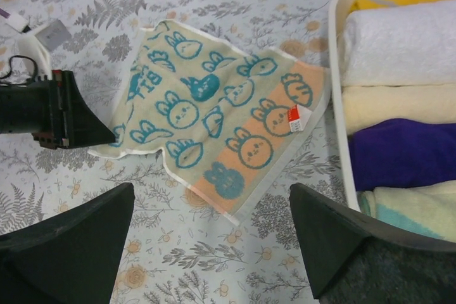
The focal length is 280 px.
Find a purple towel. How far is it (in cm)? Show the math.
Pixel: (408, 153)
Opposite edges: (413, 121), (417, 186)
Size in pixels = sqrt((417 - 413)^2 + (186 - 121)^2) = 65 px
Real size ≈ 7.2 cm
Depth = focal length * real size / size in pixels = 280 * 7.2 / 65 = 31.0 cm
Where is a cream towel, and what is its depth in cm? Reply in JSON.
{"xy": [425, 104], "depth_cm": 30.8}
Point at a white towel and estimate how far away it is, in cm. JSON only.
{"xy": [408, 45], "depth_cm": 29.5}
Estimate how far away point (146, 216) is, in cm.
38.9
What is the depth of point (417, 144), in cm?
28.8
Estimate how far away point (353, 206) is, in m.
0.268
